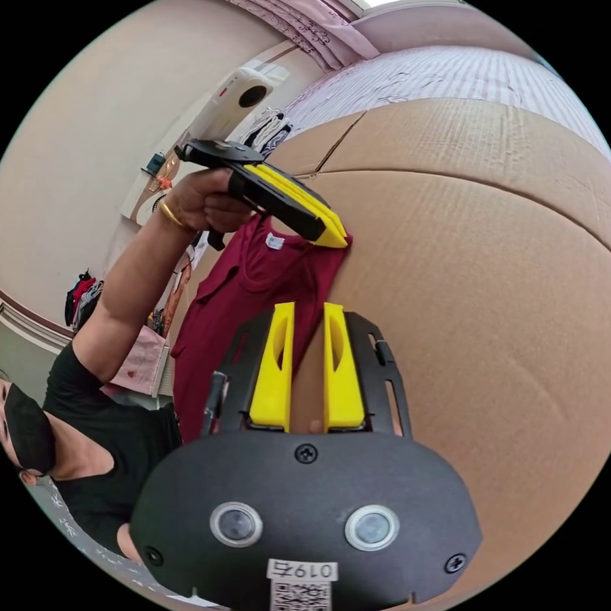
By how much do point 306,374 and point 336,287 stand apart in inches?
5.17

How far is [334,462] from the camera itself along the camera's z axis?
0.135 ft

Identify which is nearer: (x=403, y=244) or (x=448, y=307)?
(x=448, y=307)

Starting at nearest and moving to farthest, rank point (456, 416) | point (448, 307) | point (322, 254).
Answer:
point (456, 416) → point (448, 307) → point (322, 254)

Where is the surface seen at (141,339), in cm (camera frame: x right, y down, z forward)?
(-146.8, 30.2, 130.3)

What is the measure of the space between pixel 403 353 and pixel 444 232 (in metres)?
0.156

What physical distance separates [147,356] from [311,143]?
79.93 inches

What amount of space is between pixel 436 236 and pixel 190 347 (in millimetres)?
719

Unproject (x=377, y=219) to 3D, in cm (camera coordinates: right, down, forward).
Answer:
(11.0, -13.2, 26.0)

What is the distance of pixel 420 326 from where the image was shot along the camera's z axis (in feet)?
0.591

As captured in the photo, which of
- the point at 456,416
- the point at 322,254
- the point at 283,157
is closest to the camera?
the point at 456,416

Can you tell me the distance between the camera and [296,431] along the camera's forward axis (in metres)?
0.232

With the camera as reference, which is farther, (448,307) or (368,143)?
(368,143)

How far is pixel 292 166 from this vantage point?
55.6cm

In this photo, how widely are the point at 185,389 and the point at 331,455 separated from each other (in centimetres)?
66.6

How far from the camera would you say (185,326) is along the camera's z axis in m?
0.689

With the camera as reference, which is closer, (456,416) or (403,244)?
(456,416)

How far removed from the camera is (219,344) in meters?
0.435

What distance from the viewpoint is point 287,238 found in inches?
15.23

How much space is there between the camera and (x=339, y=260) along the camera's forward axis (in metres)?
0.270

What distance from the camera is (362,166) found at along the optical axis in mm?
318

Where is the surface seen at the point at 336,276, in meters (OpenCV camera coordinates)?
(0.047, -0.044, 0.279)

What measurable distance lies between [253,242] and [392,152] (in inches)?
16.09
